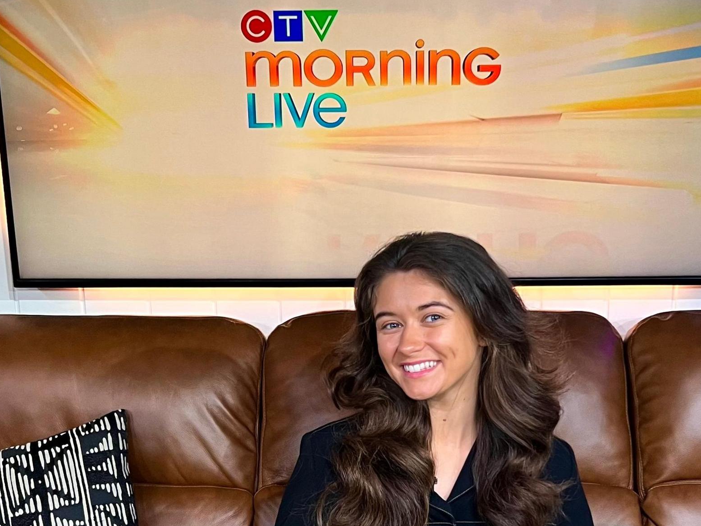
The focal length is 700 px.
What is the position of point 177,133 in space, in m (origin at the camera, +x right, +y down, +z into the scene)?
(-0.42, -0.32, 1.78)

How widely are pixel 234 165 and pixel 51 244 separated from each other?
522mm

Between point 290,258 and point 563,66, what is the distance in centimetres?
83

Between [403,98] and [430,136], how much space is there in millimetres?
116

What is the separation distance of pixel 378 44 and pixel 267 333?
2.63 ft

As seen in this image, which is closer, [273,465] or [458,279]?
[458,279]

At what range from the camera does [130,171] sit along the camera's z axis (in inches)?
71.2

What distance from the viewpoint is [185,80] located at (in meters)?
1.75

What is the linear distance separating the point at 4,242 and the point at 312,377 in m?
0.94

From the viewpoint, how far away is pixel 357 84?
1.72m

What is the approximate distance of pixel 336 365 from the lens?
61.4 inches

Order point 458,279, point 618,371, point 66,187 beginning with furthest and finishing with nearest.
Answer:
point 66,187, point 618,371, point 458,279

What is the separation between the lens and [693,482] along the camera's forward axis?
4.81 feet

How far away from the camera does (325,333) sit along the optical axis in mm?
1630

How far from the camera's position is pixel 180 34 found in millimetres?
1727

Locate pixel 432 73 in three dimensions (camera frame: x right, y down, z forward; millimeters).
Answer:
(201, -460, 1692)

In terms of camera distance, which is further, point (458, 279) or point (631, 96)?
point (631, 96)

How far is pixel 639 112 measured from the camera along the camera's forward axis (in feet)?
5.47

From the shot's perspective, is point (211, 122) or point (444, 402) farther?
point (211, 122)

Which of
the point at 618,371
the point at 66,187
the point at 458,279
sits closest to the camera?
the point at 458,279

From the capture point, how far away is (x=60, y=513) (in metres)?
1.42

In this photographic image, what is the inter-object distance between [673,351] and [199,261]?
3.85ft

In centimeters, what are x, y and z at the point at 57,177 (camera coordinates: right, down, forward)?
(-73, -21, 184)
